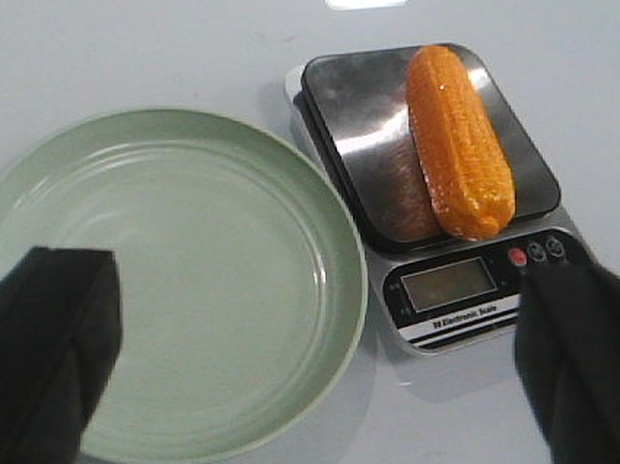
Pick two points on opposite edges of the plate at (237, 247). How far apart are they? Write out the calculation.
True size ≈ 19.1 cm
Edge pixels: (53, 138), (295, 420)
Size in the image = sqrt((295 - 53)^2 + (420 - 138)^2) = 372 px
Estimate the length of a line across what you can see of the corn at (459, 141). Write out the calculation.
True size ≈ 4.4 cm
Edge pixels: (417, 153), (493, 132)
Size in the image = sqrt((493 - 417)^2 + (153 - 132)^2) = 79 px
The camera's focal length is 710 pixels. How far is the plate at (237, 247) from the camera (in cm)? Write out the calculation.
Depth = focal length * true size / size in the image = 710 * 19.1 / 372 = 36.5 cm
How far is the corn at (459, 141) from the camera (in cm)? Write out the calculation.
Depth = focal length * true size / size in the image = 710 * 4.4 / 79 = 39.5 cm
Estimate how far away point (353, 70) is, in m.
0.459
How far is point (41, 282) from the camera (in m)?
0.097
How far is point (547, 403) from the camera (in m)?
0.095
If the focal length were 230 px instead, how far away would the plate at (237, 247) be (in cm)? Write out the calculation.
Depth = focal length * true size / size in the image = 230 * 19.1 / 372 = 11.8 cm
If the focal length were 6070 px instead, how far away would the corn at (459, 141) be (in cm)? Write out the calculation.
Depth = focal length * true size / size in the image = 6070 * 4.4 / 79 = 338.1 cm
